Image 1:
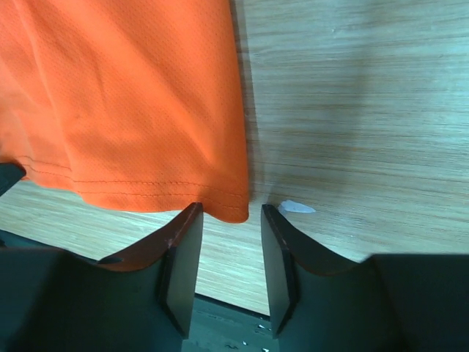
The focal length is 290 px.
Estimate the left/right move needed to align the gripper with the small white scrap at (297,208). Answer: right by 33mm
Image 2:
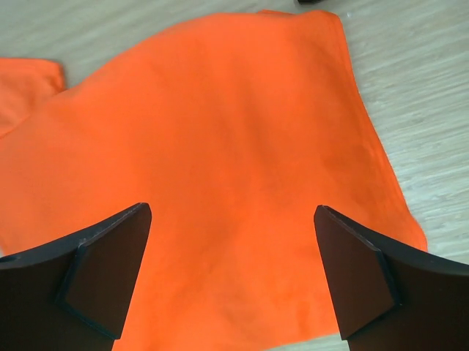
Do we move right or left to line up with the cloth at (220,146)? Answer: left
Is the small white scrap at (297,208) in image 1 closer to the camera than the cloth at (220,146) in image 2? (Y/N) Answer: Y
